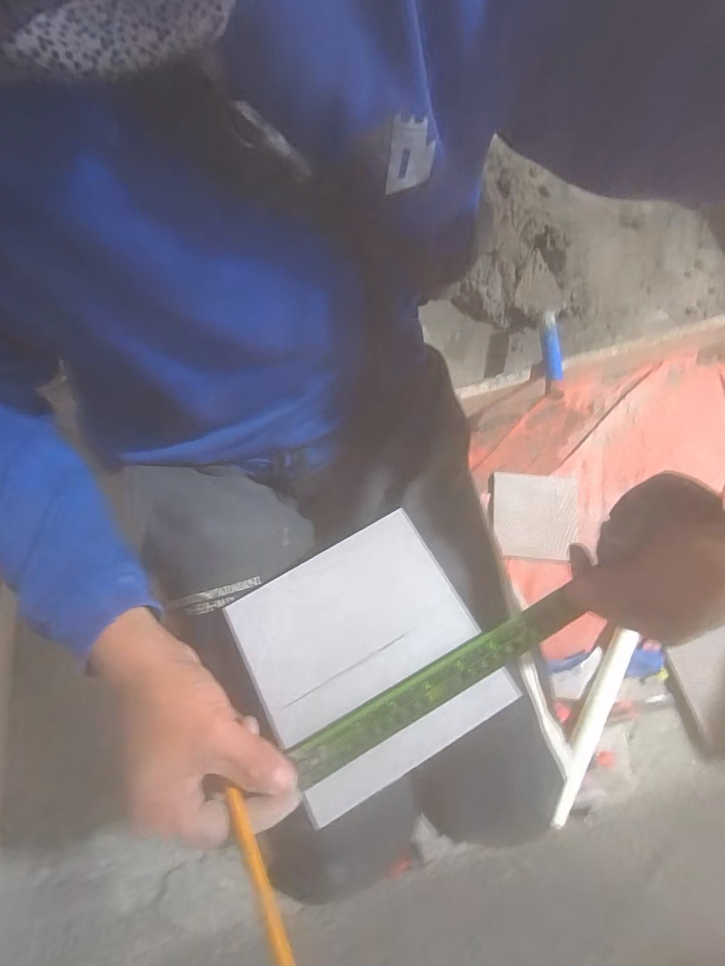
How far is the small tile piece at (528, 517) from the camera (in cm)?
79.1
